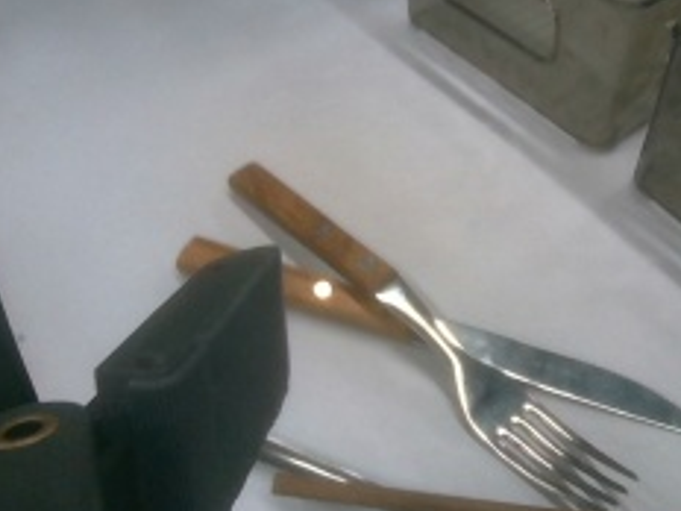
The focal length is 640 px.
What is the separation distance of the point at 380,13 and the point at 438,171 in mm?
138

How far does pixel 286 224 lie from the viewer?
0.861 feet

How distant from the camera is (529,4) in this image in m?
0.28

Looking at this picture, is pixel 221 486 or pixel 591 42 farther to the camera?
pixel 591 42

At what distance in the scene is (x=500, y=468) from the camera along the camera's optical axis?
0.665 feet

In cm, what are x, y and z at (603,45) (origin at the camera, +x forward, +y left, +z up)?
(24.2, -10.6, 8.5)

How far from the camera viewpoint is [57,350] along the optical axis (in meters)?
0.25

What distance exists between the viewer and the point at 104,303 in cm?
26.5

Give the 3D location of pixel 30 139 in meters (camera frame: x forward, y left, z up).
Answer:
(0.334, 0.147, 0.056)

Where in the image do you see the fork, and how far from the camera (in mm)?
(456, 365), 224 mm

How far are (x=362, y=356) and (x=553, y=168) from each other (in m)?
0.13

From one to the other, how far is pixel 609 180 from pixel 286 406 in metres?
0.17

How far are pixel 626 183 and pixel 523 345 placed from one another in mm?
99

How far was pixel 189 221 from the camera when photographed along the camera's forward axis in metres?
0.29

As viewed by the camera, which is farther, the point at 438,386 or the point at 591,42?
the point at 591,42

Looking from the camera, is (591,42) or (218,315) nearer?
(218,315)

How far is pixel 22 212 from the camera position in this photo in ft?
0.99

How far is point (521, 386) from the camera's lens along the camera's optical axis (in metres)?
0.22
